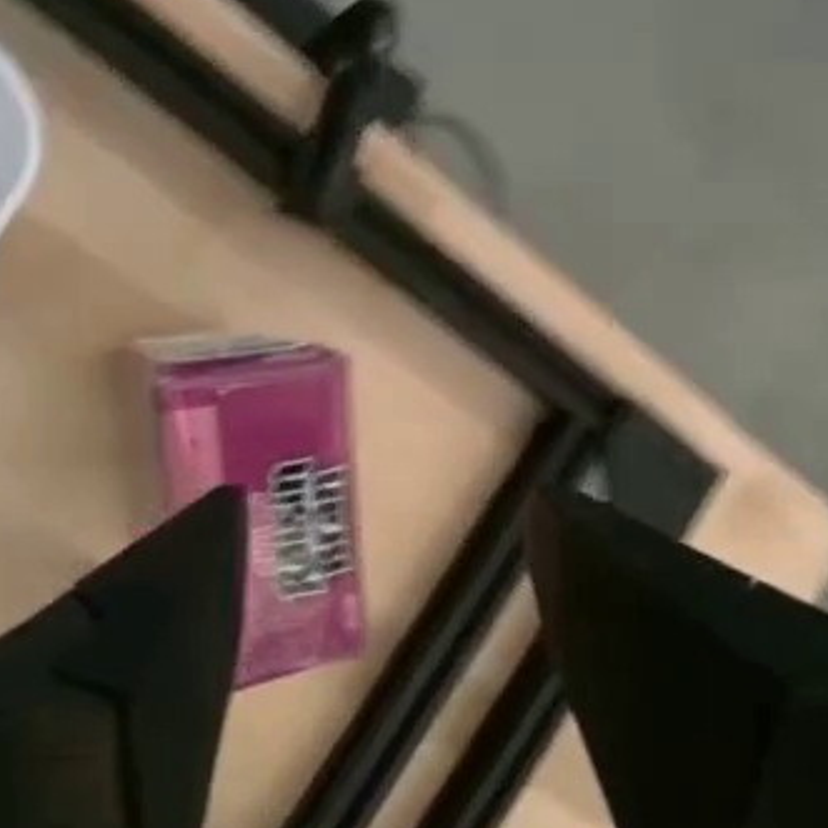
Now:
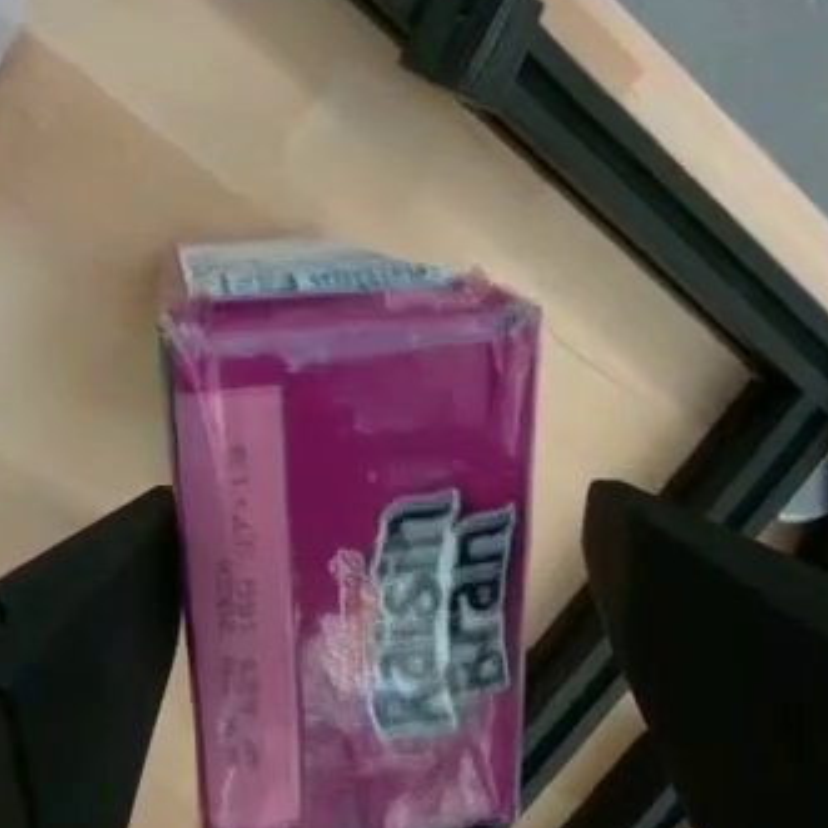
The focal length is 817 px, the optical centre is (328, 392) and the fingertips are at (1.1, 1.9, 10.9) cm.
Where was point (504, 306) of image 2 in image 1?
[331, 357]
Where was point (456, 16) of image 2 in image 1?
[311, 181]
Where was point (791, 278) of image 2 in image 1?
[553, 340]
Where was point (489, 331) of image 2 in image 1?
[323, 370]
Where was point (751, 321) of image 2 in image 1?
[533, 372]
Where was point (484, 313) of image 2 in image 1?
[321, 362]
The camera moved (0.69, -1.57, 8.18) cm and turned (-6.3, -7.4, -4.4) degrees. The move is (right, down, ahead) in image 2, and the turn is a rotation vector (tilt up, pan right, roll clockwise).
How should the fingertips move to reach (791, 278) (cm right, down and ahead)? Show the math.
Match in image 1: (553, 340)
Lens distortion: small
Without the rotation = (553, 340) rotated by (6.3, 7.4, 4.4) degrees = (682, 267)
Disparity in x = 682 − 791 = -109 px
Pixels from centre = 682 − 328 = 354 px
Depth = (focal length × move right − pixels from centre × move ahead) ÷ disparity = (817 × 0.69 − 354 × 8.18) ÷ (-109) = (563.73 − 2895.72) ÷ (-109) = -2331.99 ÷ (-109) = 21.4 cm
Right of the camera = (x − centre x) × depth ÷ focal length = (791 − 328) × 21.4 ÷ 817 = 12.1 cm
Down from the camera = (y − centre y) × depth ÷ focal length = (278 − 392) × 21.4 ÷ 817 = -3.0 cm
Offset = (right, down, depth) − fingertips = (12.1, -3.0, 21.4) − (1.1, 1.9, 10.9) = (11.0, -4.9, 10.5) cm
Is that point where the fingertips would close? no
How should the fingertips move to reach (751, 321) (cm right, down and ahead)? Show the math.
Match in image 1: (533, 372)
Lens distortion: small
Without the rotation = (533, 372) rotated by (6.3, 7.4, 4.4) degrees = (656, 300)
Disparity in x = 656 − 751 = -95 px
Pixels from centre = 656 − 328 = 328 px
Depth = (focal length × move right − pixels from centre × move ahead) ÷ disparity = (817 × 0.69 − 328 × 8.18) ÷ (-95) = (563.73 − 2683.04) ÷ (-95) = -2119.31 ÷ (-95) = 22.3 cm
Right of the camera = (x − centre x) × depth ÷ focal length = (751 − 328) × 22.3 ÷ 817 = 11.5 cm
Down from the camera = (y − centre y) × depth ÷ focal length = (321 − 392) × 22.3 ÷ 817 = -1.9 cm
Offset = (right, down, depth) − fingertips = (11.5, -1.9, 22.3) − (1.1, 1.9, 10.9) = (10.4, -3.8, 11.4) cm
Is that point where the fingertips would close? no
